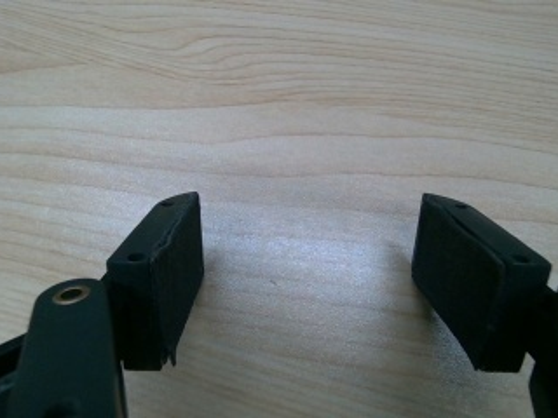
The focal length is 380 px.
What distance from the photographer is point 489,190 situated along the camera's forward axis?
0.391 ft

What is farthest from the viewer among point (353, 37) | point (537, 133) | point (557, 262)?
point (353, 37)

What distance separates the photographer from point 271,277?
10.5cm

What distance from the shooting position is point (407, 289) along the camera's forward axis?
0.340ft

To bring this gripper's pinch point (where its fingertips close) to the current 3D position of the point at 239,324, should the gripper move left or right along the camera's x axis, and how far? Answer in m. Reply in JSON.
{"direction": "left", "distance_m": 0.019}

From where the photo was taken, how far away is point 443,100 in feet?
0.453

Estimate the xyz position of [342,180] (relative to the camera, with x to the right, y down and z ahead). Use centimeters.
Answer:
(2.0, -0.9, 12.1)

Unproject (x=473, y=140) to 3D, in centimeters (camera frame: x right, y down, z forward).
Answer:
(6.6, -2.3, 12.9)

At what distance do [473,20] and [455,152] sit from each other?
7.5 cm

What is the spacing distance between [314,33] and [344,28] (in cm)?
1.3

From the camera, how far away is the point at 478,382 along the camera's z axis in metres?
0.092

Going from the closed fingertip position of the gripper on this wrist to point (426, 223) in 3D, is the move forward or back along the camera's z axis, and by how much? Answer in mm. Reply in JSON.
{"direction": "back", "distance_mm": 26}

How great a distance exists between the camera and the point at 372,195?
0.387 feet

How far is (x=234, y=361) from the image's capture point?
0.310ft

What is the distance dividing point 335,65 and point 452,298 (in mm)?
103

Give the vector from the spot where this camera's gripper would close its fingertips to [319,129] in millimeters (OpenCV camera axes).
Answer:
(5, -34, 18)

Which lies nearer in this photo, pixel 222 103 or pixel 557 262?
pixel 557 262

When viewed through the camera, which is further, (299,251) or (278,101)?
(278,101)

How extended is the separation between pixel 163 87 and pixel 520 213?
0.420 ft

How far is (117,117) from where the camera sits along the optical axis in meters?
0.133

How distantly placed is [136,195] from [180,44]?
7.1cm

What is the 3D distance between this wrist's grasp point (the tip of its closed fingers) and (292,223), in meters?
0.005

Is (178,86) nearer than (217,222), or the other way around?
(217,222)

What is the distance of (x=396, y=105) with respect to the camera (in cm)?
13.7

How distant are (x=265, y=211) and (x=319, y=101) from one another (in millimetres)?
49

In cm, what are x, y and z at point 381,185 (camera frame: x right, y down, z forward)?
(3.2, -0.7, 12.0)

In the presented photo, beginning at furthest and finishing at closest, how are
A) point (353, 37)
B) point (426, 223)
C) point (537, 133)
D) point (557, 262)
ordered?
point (353, 37)
point (537, 133)
point (557, 262)
point (426, 223)
